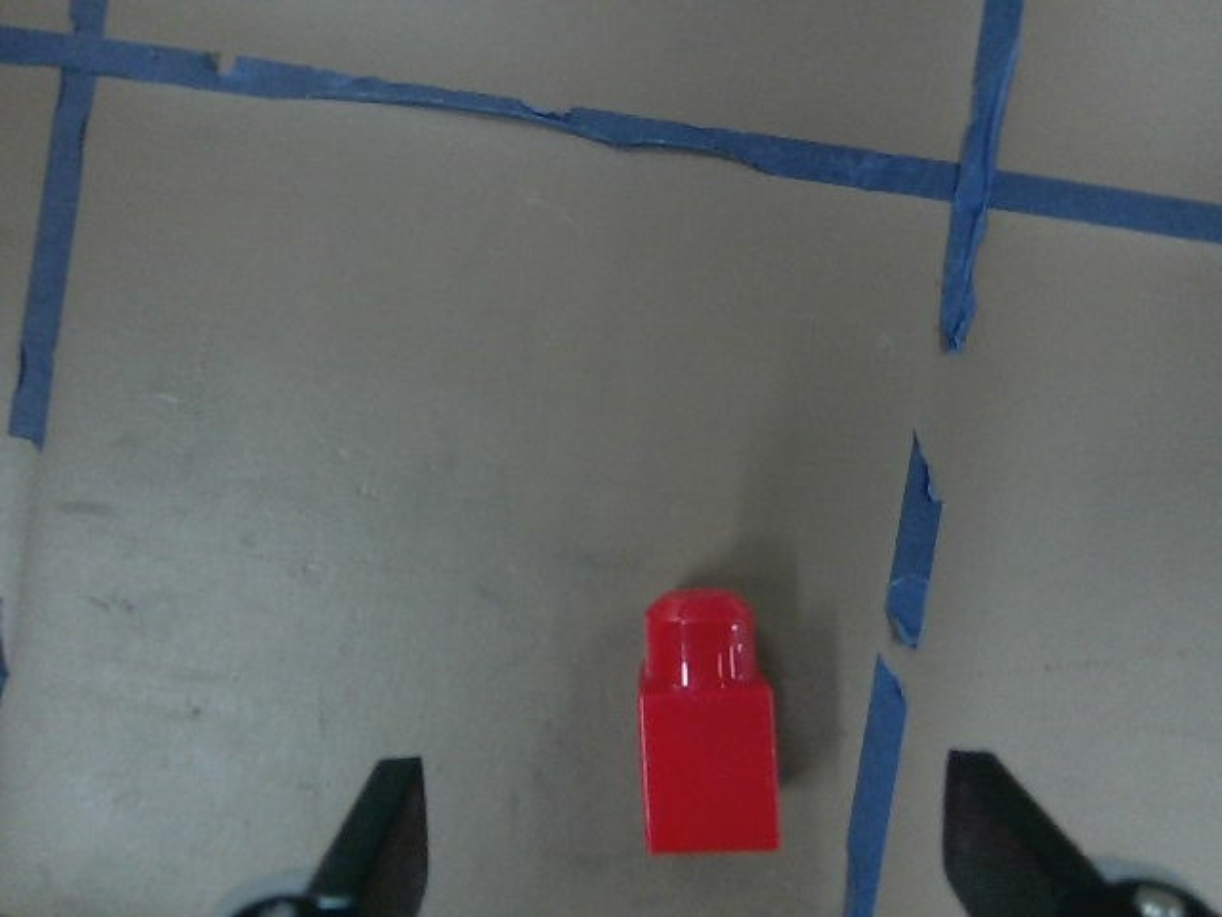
To fit around the red block, the fingers should spread 0.031 m.
The red block is at a depth of 0.203 m.
The overall length of the red block works out to 0.061 m.
